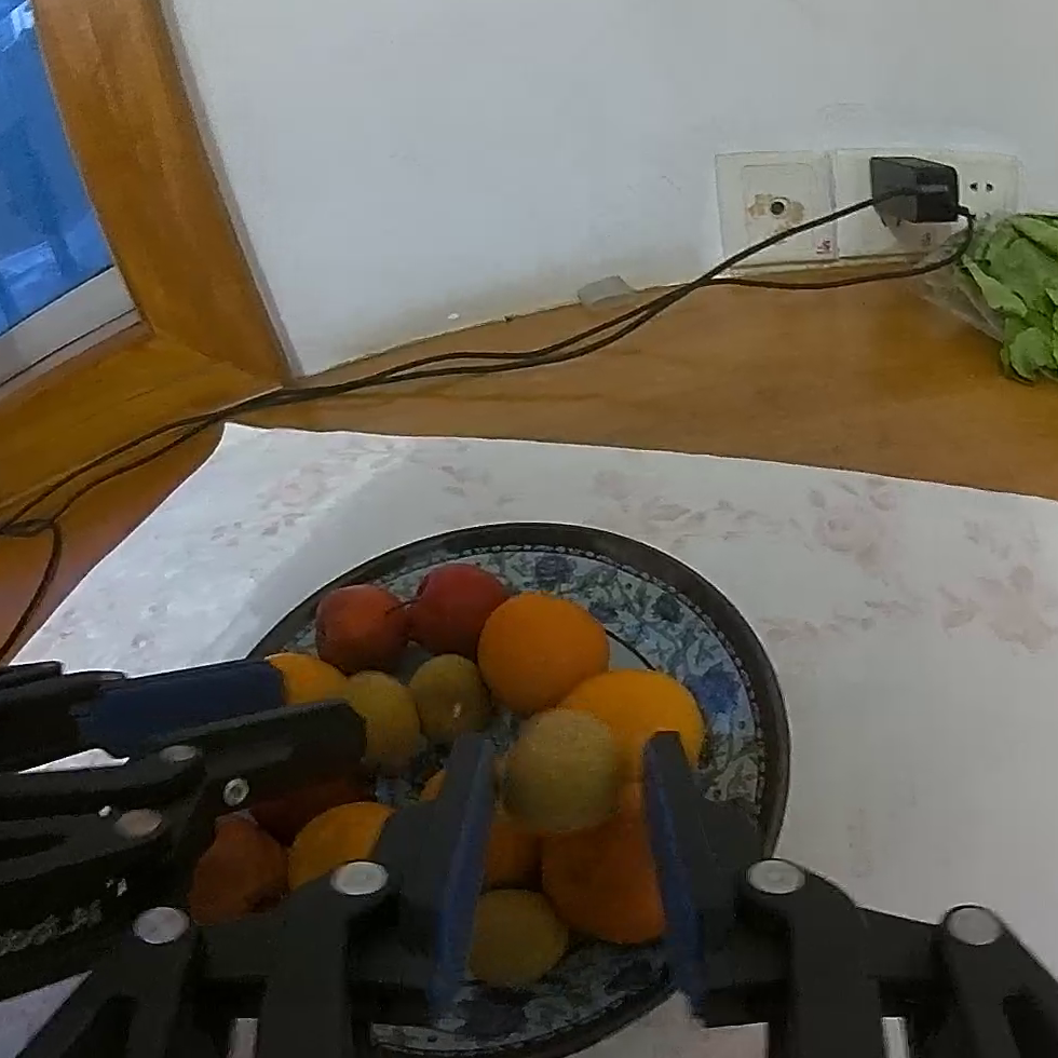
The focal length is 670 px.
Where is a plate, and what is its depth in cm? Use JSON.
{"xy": [664, 613], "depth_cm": 20.2}
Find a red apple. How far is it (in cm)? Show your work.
Pixel: (453, 604)
Edges: (430, 649), (479, 567)
Span in pixels = √((479 - 430)² + (649 - 567)²) = 96 px
True span ≈ 2.9 cm
Depth = focal length × true span / span in pixels = 670 × 2.9 / 96 = 20.2 cm
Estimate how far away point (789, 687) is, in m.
0.189
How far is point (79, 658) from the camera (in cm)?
25.9
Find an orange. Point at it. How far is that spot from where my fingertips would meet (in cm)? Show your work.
Where the fingertips would meet: at (578, 765), depth ≈ 12.9 cm
Orange: at (544, 642), depth ≈ 17.3 cm
Forward = object depth - fingertip depth = 17.3 - 12.9 = 4.4 cm
Right of the fingertips ≈ -0.8 cm
Down from the fingertips ≈ -2.1 cm
Distance = √(forward² + right² + down²) = √(4.4² + (-0.8)² + (-2.1)²) = 4.9 cm
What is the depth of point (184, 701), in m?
0.139
